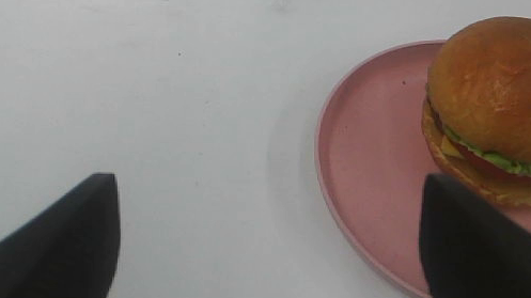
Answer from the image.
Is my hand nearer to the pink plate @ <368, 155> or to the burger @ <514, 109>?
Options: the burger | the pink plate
the burger
